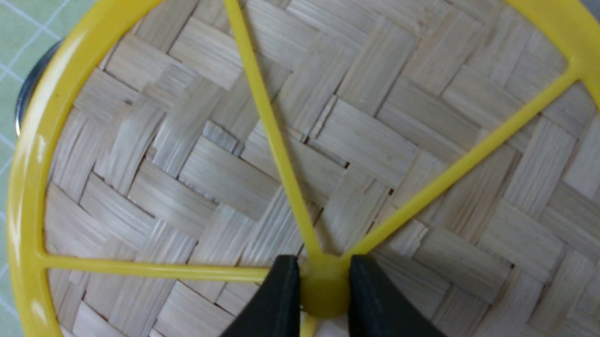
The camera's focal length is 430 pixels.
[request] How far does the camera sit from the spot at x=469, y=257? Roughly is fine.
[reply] Its depth is about 13 cm.
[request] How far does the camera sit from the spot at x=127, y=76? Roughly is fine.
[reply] Its depth is about 15 cm.
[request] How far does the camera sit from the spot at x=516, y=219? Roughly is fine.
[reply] Its depth is about 13 cm.
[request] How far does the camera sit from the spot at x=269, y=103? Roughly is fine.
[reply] Its depth is about 14 cm.
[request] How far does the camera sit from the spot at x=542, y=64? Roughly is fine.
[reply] Its depth is about 14 cm.
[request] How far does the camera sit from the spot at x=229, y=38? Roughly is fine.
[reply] Its depth is about 14 cm.
